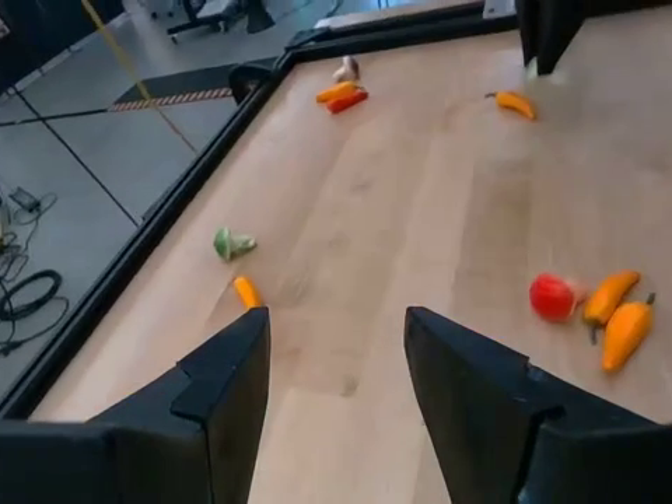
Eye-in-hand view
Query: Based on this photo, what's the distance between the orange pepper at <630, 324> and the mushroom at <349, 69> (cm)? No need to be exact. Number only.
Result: 47
